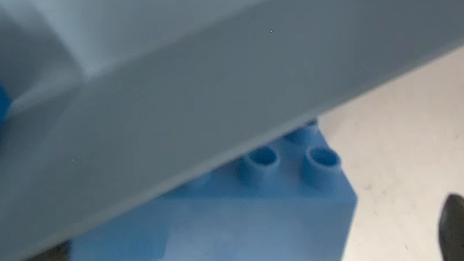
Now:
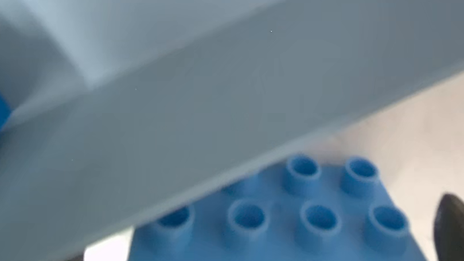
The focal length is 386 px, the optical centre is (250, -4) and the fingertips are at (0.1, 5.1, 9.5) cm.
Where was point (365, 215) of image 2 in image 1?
[303, 156]
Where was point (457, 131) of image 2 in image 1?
[394, 93]
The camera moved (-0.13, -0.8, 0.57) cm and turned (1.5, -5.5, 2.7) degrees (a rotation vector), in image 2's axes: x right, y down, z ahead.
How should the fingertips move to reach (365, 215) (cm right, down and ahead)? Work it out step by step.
Match in image 1: (303, 156)
Lens distortion: small
With the camera's turn undone = (303, 156) rotated by (-1.5, 5.5, -2.7) degrees = (350, 168)
Parallax in y = 168 - 215 = -47 px
Pixels from centre = 168 - (-4) = 172 px
Depth = (focal length * move down - pixels from centre * move ahead) / parallax = (386 * (-0.8) - 172 * 0.57) / (-47) = (-308.8 - 98.04) / (-47) = -406.84 / (-47) = 8.7 cm
Right of the camera: about 2.6 cm
Down from the camera: about 4.6 cm
Offset = (right, down, depth) - fingertips = (2.6, 4.6, 8.7) - (0.1, 5.1, 9.5) = (2.5, -0.5, -0.8) cm
Between the fingers? maybe
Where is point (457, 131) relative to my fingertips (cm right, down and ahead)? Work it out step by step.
Match in image 1: (394, 93)
Lens distortion: small
With the camera's turn undone = (394, 93) rotated by (-1.5, 5.5, -2.7) degrees = (444, 100)
Parallax in y = 100 - 131 = -31 px
Pixels from centre = 100 - (-4) = 104 px
Depth = (focal length * move down - pixels from centre * move ahead) / parallax = (386 * (-0.8) - 104 * 0.57) / (-31) = (-308.8 - 59.28) / (-31) = -368.08 / (-31) = 11.9 cm
Right of the camera: about 6.4 cm
Down from the camera: about 3.9 cm
Offset = (right, down, depth) - fingertips = (6.4, 3.9, 11.9) - (0.1, 5.1, 9.5) = (6.3, -1.2, 2.4) cm
Between the fingers? no
